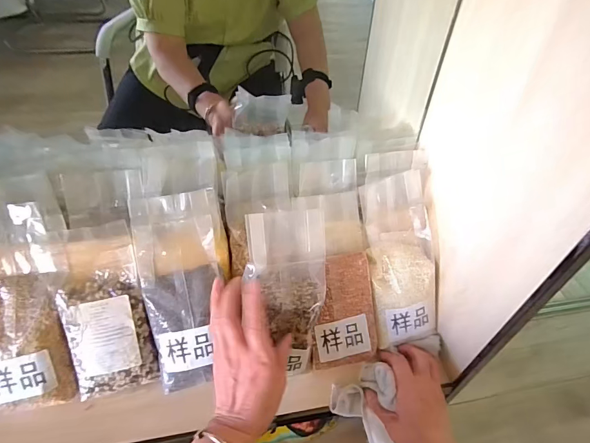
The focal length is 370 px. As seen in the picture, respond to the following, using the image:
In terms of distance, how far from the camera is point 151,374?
0.477m

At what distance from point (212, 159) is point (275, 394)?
0.296m

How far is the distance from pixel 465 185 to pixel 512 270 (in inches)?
4.41

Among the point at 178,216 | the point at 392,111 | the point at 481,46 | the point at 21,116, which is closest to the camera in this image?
the point at 481,46

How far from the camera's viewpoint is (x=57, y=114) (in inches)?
67.27

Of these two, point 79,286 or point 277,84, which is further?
point 277,84

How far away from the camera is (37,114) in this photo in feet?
5.467

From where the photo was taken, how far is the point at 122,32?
111.3 centimetres

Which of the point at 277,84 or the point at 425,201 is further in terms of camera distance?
the point at 277,84

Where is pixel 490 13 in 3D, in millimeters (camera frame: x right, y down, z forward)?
(195, -206, 353)

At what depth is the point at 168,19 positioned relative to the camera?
84.7cm

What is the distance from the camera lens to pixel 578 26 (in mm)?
258

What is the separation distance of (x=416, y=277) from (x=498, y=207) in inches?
6.17

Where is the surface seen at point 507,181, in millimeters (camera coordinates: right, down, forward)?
(211, -39, 351)

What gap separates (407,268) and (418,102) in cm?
23.8

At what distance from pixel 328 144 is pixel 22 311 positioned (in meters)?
0.427

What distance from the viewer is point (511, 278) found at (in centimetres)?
35.7

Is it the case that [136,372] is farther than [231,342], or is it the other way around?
[136,372]

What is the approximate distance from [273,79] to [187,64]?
0.979 ft

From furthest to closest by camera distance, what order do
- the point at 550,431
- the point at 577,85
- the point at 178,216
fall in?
the point at 550,431 → the point at 178,216 → the point at 577,85

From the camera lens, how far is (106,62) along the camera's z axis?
111.2cm

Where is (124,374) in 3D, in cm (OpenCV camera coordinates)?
(-20.7, 18.7, 46.5)

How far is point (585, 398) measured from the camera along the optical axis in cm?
98.2
